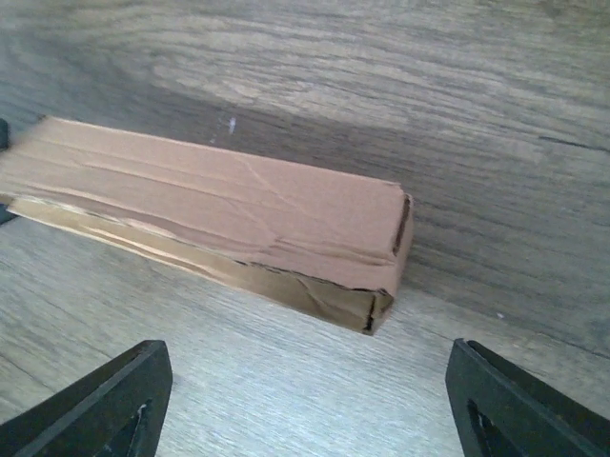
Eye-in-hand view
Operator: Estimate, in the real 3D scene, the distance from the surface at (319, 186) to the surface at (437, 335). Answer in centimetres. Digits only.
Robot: 12.2
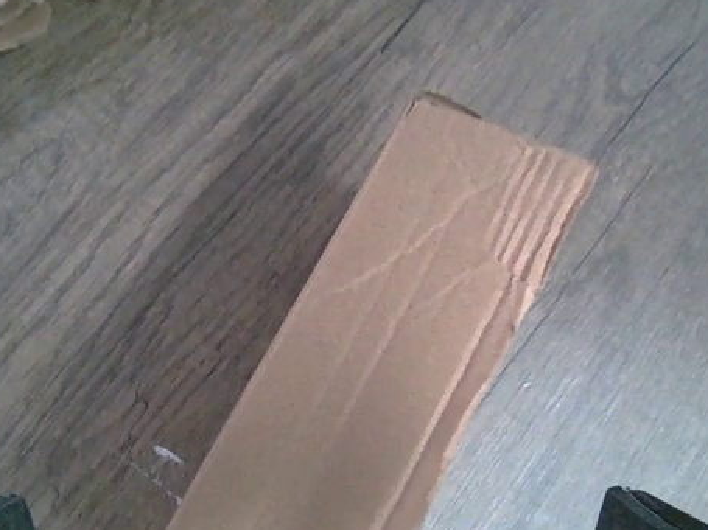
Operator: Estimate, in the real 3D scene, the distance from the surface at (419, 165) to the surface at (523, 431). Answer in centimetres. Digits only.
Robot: 13.3
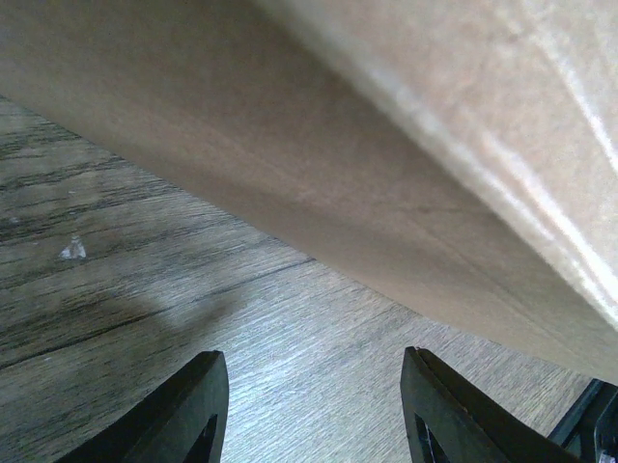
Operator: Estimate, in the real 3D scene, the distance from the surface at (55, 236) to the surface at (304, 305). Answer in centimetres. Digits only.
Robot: 7.7
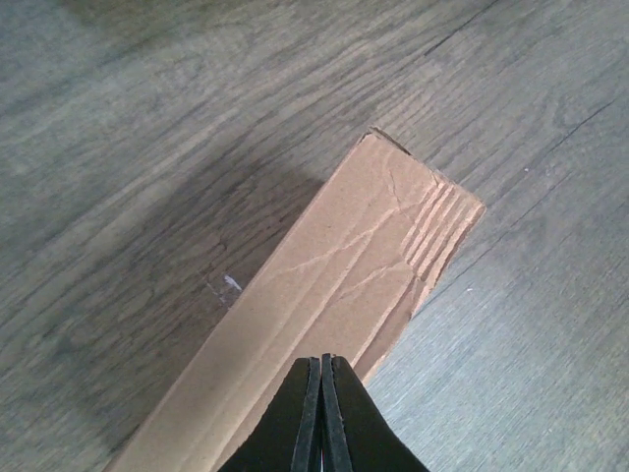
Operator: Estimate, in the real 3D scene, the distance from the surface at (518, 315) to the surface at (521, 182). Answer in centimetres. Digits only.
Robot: 8.7
